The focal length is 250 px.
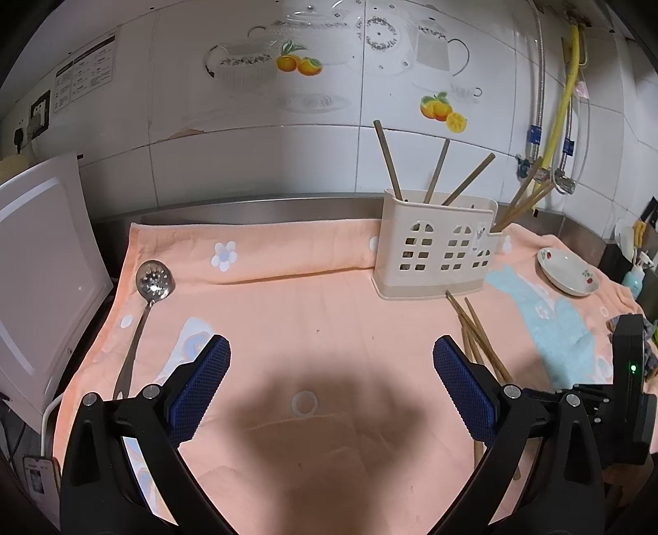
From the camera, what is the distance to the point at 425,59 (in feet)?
0.930

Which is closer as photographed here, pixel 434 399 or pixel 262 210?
pixel 434 399

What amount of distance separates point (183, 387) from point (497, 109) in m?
0.572

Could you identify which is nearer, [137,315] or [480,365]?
[480,365]

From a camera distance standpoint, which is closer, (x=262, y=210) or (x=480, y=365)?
(x=480, y=365)

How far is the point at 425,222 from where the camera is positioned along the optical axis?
28.9 cm

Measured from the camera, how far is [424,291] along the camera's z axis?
34.9 centimetres

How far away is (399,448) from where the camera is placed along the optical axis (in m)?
0.172

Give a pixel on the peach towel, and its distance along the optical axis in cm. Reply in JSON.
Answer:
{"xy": [312, 312], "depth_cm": 32.2}

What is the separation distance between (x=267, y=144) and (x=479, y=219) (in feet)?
1.028

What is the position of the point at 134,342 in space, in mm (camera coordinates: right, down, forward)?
(-256, 98, 244)

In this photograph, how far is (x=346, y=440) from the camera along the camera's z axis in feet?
0.595

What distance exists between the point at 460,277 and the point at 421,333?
0.118m

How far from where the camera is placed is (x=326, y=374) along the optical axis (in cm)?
24.3

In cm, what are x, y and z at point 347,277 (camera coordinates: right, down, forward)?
(2.4, 1.8, 39.0)

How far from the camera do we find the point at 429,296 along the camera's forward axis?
13.96 inches

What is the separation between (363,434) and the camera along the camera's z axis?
0.610ft

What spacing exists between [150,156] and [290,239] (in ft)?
0.883
